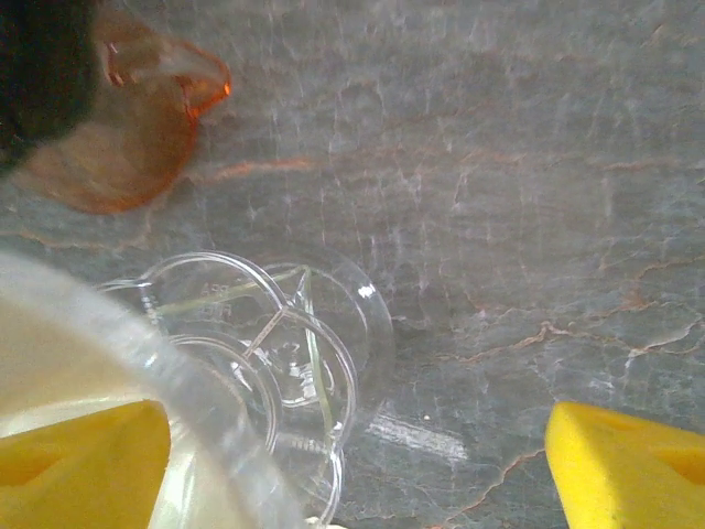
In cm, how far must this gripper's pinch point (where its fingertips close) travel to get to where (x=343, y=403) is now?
15.3

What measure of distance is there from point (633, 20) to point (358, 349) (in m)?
0.224

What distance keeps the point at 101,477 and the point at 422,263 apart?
0.599 feet

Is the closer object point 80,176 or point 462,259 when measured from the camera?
point 80,176

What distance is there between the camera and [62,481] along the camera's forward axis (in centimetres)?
6.2

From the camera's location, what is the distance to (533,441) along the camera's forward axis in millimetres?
232

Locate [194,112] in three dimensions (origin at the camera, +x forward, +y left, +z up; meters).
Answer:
(0.217, 0.082, 0.075)

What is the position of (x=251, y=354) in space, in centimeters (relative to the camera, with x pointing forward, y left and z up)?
(26.1, 6.4, -5.7)

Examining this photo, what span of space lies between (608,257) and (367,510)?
191mm

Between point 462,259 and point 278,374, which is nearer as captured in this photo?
point 462,259

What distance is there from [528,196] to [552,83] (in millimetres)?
60

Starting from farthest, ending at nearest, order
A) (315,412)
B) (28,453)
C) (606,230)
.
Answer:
(315,412) > (606,230) > (28,453)

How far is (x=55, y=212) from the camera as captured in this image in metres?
0.245

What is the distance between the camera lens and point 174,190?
240mm

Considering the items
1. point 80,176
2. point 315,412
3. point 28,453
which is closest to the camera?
point 28,453

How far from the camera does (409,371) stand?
0.771 ft

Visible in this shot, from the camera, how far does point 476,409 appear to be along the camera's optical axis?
23.3cm

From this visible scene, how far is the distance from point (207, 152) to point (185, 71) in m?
0.069

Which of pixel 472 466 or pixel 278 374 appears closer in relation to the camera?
pixel 472 466

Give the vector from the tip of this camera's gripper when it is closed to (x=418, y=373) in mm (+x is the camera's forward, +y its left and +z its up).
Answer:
(141, -33, -26)

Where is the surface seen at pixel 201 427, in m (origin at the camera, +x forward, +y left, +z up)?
(0.265, 0.097, -0.103)

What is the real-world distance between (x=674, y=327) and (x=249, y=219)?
23.4cm

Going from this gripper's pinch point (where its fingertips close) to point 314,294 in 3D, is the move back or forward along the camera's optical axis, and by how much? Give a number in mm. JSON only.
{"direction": "forward", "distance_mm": 144}

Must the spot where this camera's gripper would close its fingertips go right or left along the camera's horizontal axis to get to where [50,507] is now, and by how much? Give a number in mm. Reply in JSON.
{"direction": "left", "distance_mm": 43}

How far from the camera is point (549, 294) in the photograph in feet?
0.749

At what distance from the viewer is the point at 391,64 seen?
229 millimetres

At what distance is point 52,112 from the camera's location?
0.484 ft
